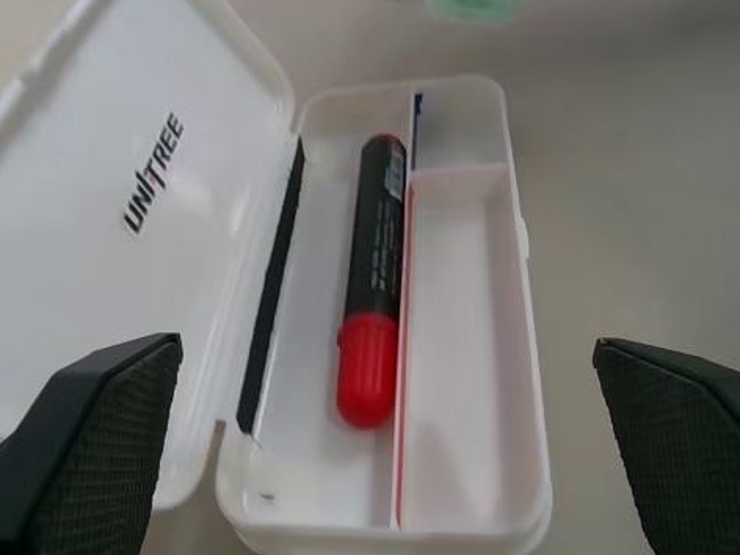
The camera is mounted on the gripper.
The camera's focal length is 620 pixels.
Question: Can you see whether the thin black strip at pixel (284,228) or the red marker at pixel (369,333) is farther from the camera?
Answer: That would be the thin black strip.

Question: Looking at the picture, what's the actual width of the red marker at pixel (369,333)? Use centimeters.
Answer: My estimate is 1.8 cm.

